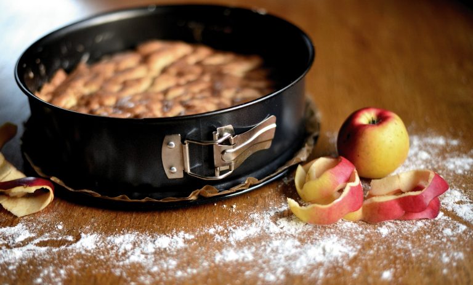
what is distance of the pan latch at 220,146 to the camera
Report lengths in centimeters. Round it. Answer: ~62 centimeters
